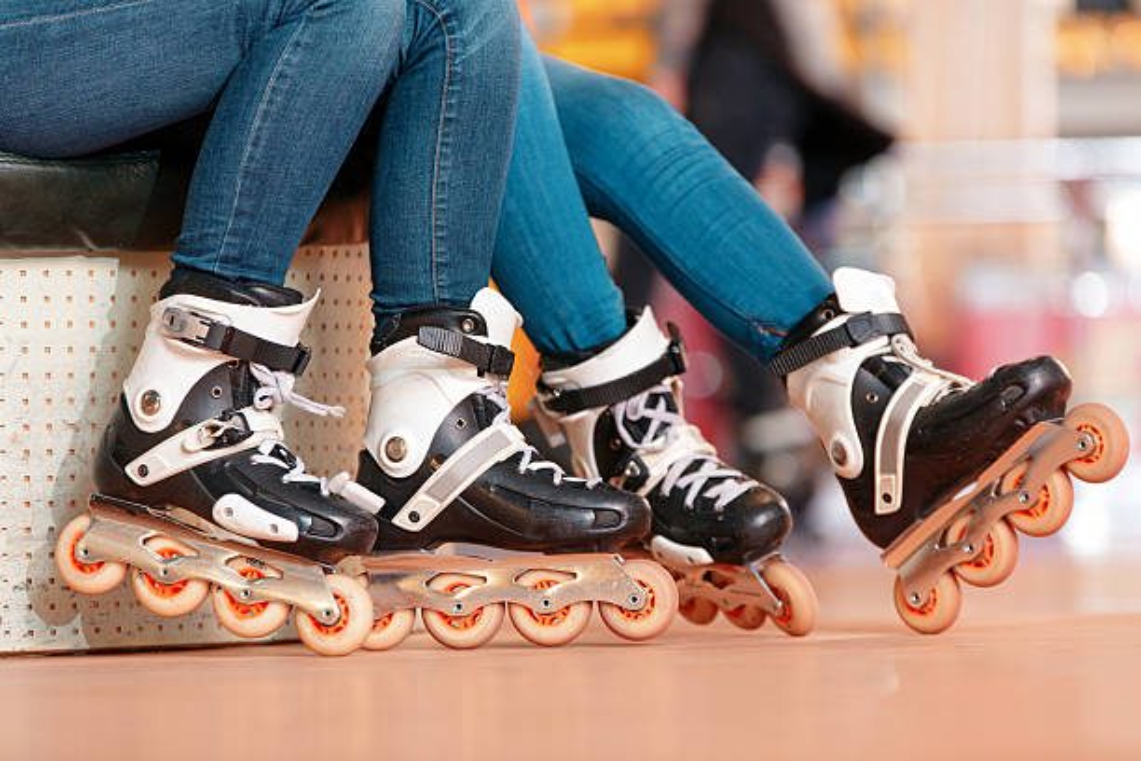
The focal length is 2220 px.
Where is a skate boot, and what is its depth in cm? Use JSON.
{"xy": [220, 476], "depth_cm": 215.6}
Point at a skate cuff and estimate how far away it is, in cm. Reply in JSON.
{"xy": [233, 342], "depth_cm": 216.0}
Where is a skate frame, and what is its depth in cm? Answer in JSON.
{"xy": [498, 582], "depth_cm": 222.9}
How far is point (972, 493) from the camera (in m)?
2.260
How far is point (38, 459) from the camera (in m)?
2.349
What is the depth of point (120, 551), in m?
2.162
